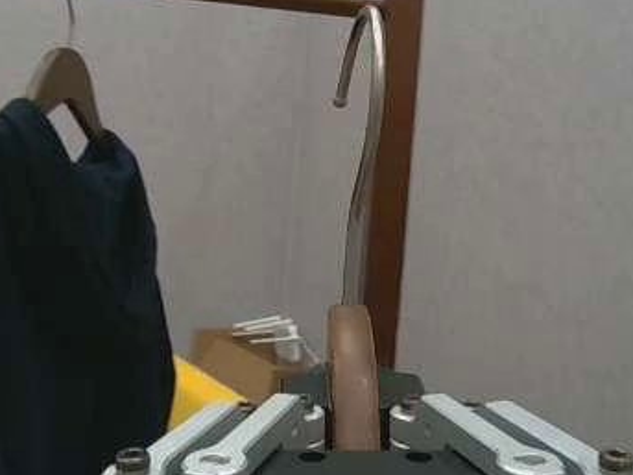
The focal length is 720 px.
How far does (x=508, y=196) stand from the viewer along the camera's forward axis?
53.11 inches

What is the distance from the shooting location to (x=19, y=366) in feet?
1.710

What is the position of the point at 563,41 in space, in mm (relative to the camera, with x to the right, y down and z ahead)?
(443, -351, 1290)

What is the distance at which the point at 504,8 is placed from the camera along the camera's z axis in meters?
1.365

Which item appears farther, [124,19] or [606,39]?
[124,19]

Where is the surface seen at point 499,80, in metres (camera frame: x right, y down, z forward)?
(0.346, -0.298, 1.367)

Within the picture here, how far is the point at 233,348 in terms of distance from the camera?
1821 millimetres

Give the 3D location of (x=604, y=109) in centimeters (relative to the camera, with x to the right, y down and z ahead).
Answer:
(49.7, -22.0, 124.4)

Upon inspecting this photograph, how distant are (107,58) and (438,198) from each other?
3.868ft

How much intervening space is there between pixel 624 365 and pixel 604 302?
0.354ft

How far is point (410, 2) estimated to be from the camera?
0.639 meters

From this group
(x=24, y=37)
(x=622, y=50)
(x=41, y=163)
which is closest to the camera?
(x=41, y=163)

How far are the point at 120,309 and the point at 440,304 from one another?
3.054 feet

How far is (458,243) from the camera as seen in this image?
1412 mm

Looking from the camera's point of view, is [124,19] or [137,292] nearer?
[137,292]

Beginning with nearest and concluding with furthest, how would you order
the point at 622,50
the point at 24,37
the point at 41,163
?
the point at 41,163 → the point at 622,50 → the point at 24,37

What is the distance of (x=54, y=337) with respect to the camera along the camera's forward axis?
57.5 cm

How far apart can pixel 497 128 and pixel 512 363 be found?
1.436 feet

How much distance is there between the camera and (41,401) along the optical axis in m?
0.549

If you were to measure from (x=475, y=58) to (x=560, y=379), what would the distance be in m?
0.621

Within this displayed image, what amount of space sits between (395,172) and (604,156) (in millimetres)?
735

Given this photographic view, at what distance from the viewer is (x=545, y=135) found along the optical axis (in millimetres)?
1308

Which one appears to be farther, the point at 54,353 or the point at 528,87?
the point at 528,87
